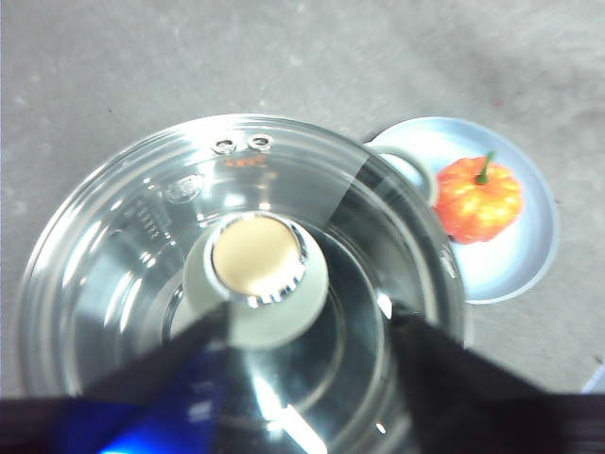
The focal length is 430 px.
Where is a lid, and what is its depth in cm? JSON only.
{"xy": [271, 218], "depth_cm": 19.4}
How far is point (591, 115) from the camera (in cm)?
50.6
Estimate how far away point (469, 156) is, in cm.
45.1
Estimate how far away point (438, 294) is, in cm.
25.2
